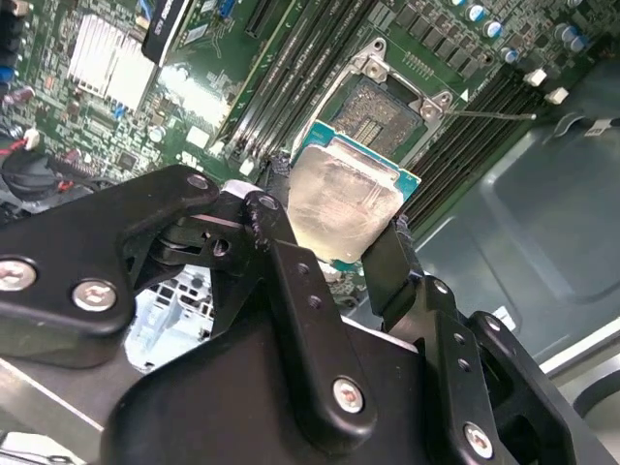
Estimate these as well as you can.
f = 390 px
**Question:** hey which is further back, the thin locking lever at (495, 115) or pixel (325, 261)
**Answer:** the thin locking lever at (495, 115)

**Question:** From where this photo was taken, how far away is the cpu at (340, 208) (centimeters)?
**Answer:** 14.4 cm

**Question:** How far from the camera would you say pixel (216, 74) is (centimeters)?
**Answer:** 24.3 cm

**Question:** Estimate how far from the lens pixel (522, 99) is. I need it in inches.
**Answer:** 9.6 in

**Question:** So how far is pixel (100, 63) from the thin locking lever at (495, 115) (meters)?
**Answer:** 0.253 m

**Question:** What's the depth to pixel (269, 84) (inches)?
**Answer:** 9.6 in

